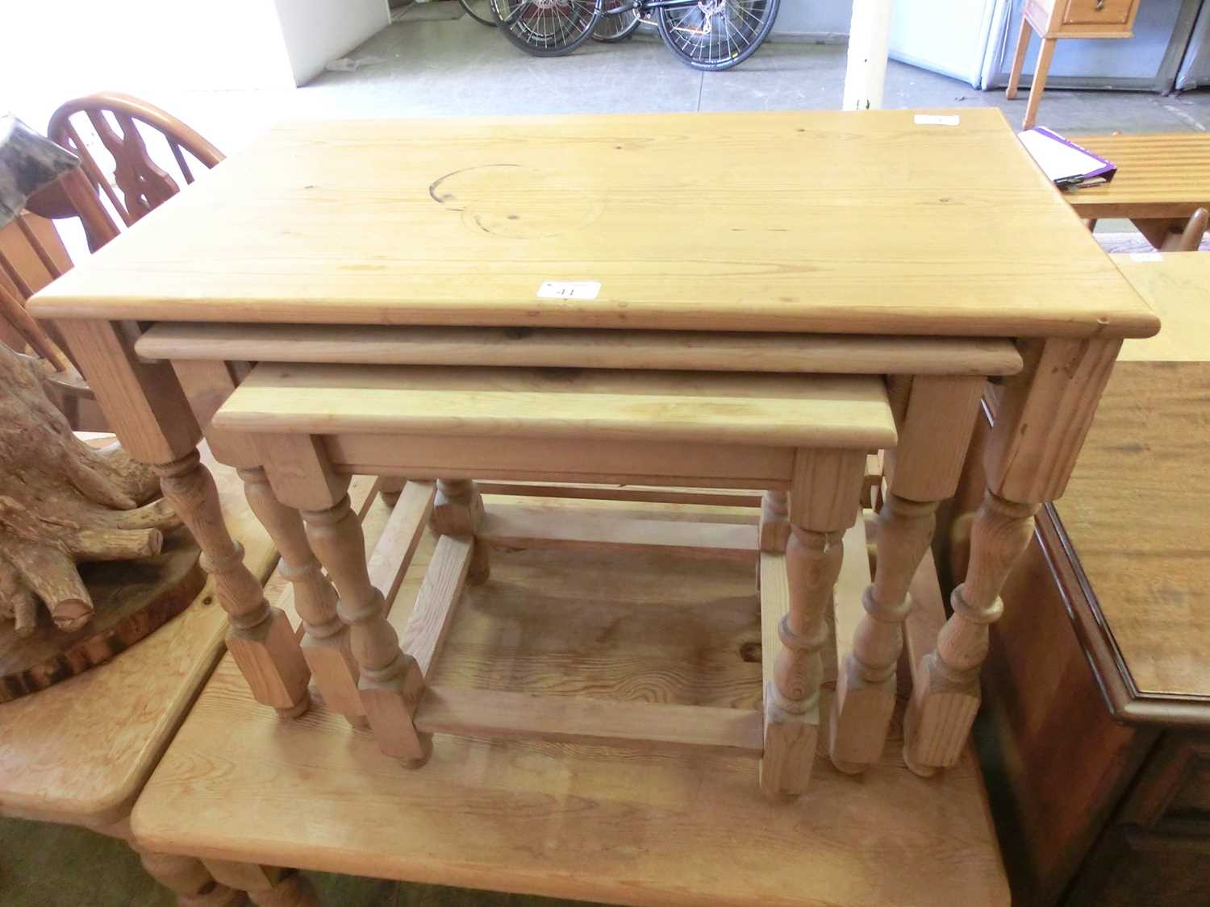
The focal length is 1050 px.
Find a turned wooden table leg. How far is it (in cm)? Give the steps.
Position in the image: (1006, 529)
Edges: (919, 771), (1074, 340)
Size in the image = √((1074 − 919)² + (771 − 340)²) = 458 px
Actual size ≈ 34.4 cm
Depth = focal length × actual size ÷ size in the image = 1050 × 34.4 ÷ 458 = 78.9 cm
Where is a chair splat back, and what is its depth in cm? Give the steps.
Position in the image: (128, 160)
Edges: (43, 210), (213, 145)
Size in the image = √((213 − 43)² + (210 − 145)²) = 182 px
Actual size ≈ 23.3 cm
Depth = focal length × actual size ÷ size in the image = 1050 × 23.3 ÷ 182 = 134.4 cm
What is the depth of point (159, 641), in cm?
117.3
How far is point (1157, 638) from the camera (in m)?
0.823
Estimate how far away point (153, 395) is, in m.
0.854
